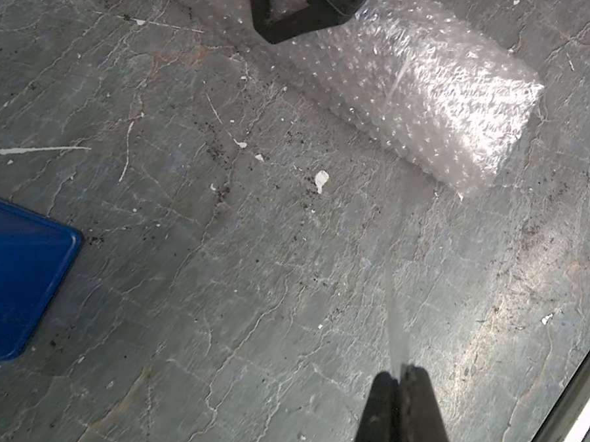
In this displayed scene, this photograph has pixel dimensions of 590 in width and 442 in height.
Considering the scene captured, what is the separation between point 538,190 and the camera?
27.5cm

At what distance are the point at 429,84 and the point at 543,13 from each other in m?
0.16

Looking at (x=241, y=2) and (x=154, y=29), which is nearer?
(x=241, y=2)

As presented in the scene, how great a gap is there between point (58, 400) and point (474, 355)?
21.9 centimetres

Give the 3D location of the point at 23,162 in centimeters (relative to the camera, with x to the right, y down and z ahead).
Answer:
(-14.0, -3.2, 27.4)

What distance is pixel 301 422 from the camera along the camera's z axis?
0.26 m

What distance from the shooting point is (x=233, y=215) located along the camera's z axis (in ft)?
0.89

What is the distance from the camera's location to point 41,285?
0.829ft

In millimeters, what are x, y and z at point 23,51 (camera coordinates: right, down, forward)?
(-149, -92, 281)

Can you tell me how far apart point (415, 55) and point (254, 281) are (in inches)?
5.86

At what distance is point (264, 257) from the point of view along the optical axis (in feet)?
0.88

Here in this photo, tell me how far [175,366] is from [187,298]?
3.2 cm

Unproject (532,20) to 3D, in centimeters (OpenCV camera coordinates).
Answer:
(17.9, -14.2, 28.9)

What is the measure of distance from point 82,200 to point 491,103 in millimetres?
227

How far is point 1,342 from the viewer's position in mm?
243

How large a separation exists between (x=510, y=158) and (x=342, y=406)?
0.589 ft

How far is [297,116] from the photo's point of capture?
278 millimetres

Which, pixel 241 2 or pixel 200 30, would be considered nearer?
pixel 241 2

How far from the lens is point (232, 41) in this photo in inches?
11.15

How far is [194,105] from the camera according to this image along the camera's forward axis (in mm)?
278
